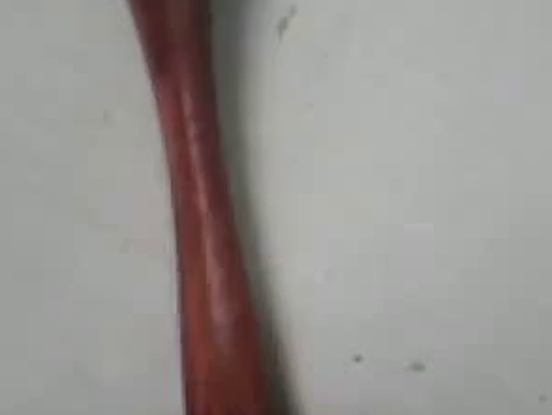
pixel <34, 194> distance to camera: 12.2 cm
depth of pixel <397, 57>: 12.9 cm
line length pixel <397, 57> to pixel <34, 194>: 5.3 cm
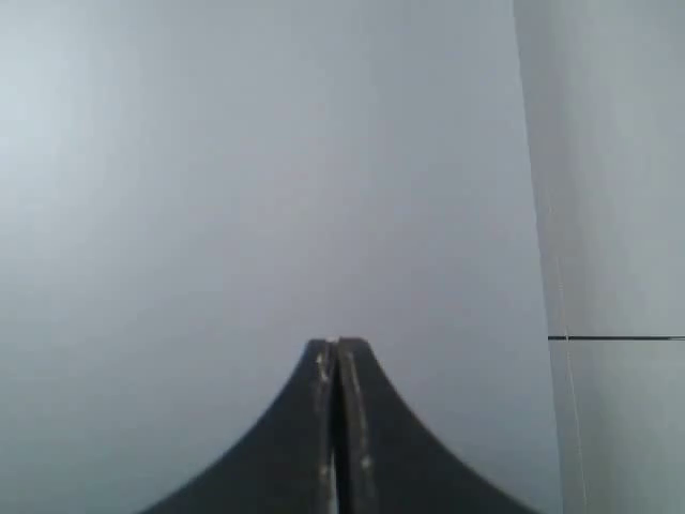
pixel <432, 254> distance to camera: 46.4 cm
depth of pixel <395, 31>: 51.3 cm
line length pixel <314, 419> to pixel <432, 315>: 37.9 cm
